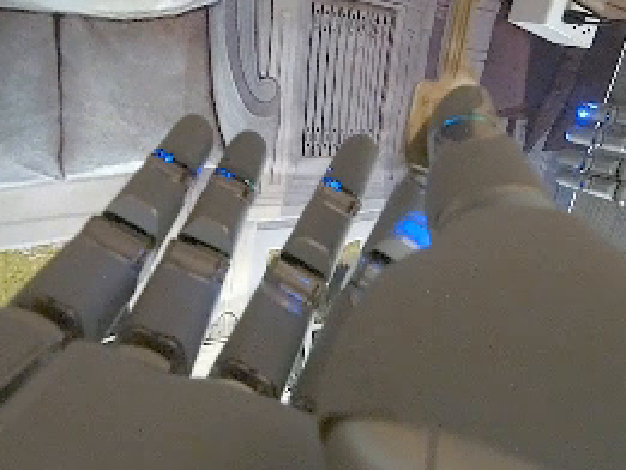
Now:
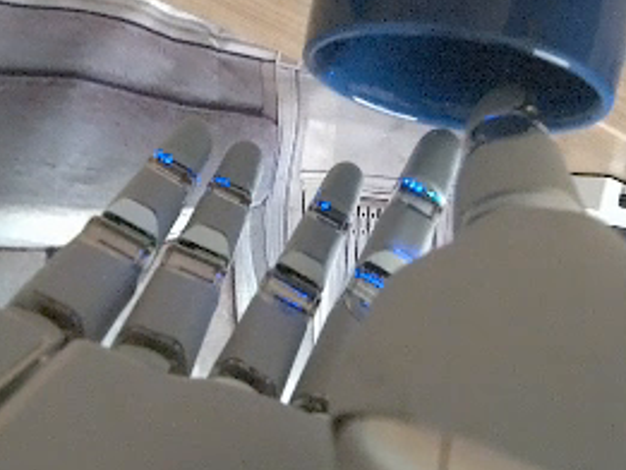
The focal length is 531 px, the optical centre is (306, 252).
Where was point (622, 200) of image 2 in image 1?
[566, 15]
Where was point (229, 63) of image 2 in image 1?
out of view
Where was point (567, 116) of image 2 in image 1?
out of view
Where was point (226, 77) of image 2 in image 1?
out of view
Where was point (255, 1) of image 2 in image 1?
out of view
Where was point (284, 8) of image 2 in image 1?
out of view
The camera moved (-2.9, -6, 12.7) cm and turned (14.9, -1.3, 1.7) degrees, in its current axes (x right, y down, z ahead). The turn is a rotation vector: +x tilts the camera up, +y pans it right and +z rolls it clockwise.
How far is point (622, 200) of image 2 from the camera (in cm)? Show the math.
Same point in image 1: (566, 15)
Lens distortion: small, but non-square pixels can throw off triangulation
Depth ≈ 74.8 cm
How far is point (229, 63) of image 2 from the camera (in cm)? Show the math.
Same point in image 1: out of view, so can't triangulate
Depth ≈ 49.1 cm
